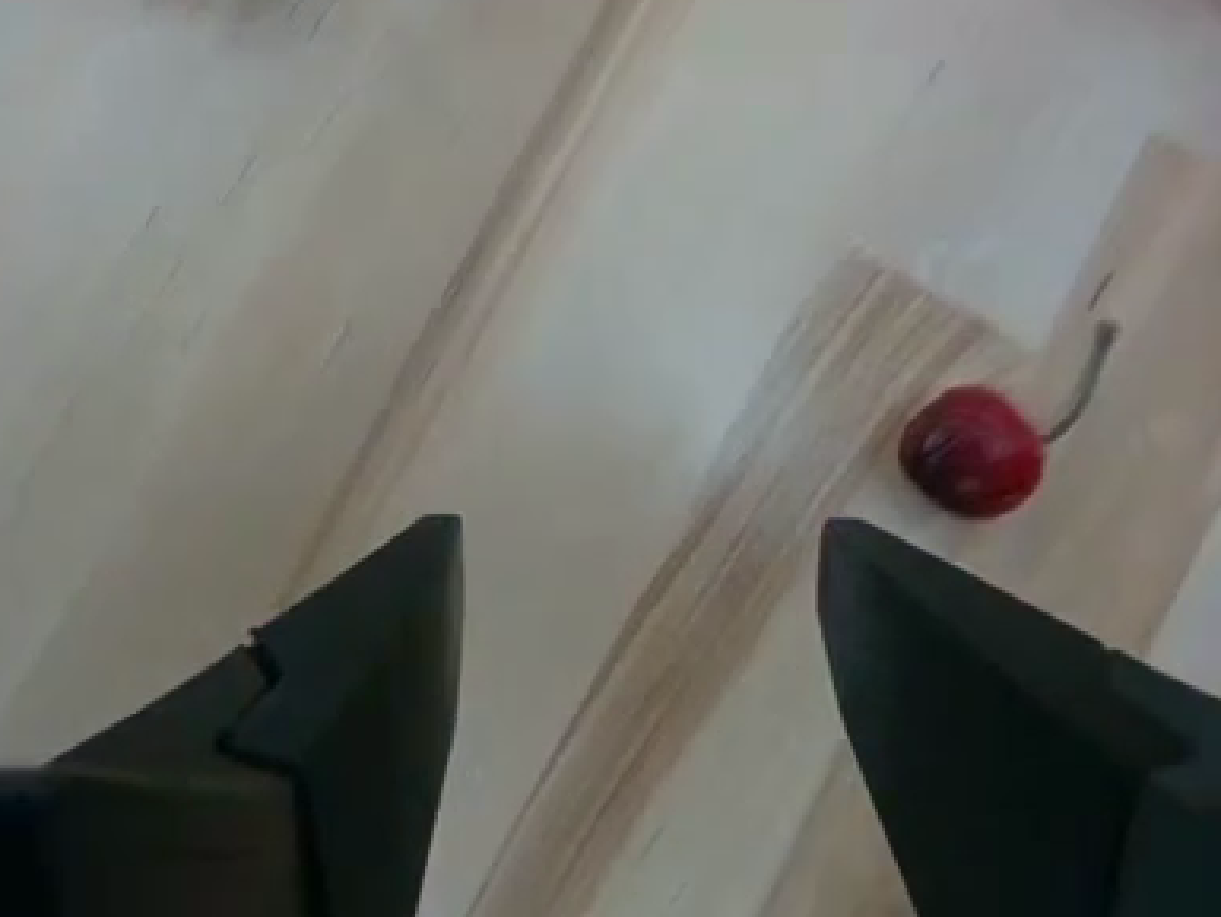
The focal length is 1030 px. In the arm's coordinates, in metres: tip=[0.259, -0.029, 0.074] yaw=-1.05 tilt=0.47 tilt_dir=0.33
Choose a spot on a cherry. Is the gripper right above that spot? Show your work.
Cherry: at (975, 448)
Where the gripper would land: (569, 537)
Offset right in the image ≈ 0.066 m
Offset up in the image ≈ 0.015 m
Image right, in the arm's axes = (cos(yaw), sin(yaw)) = (cos(-1.05), sin(-1.05)) = (0.498, -0.867)
Image up, in the arm's axes = (-sin(yaw), cos(yaw)) = (0.867, 0.498)
Move = offset right × image right + offset up × image up = 0.066 × (0.498, -0.867) + 0.015 × (0.867, 0.498) = (0.046, -0.050) m
Target = tip + move = (0.259, -0.029) + (0.046, -0.050) = (0.305, -0.079) m
Length of the move = √(0.046² + (-0.050)²) = 0.068 m
Lined up (within 0.02 m)? 0.068 ≥ 0.02, so no
